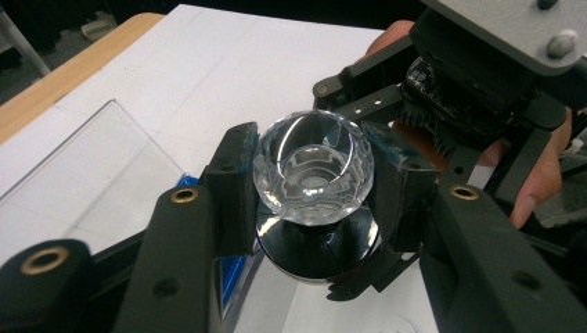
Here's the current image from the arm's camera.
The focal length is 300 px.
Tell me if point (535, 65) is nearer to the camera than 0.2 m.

yes

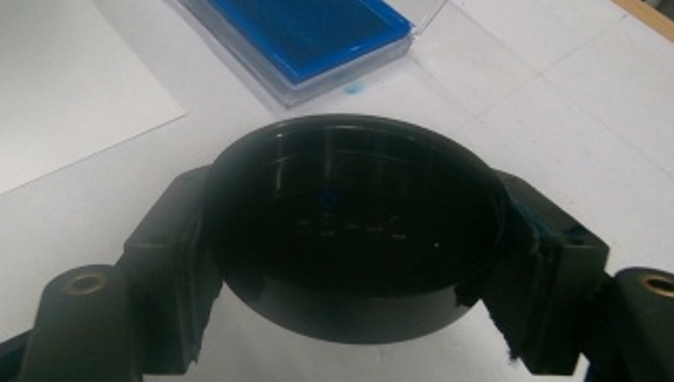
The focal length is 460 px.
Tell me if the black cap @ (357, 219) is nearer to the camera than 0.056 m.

no

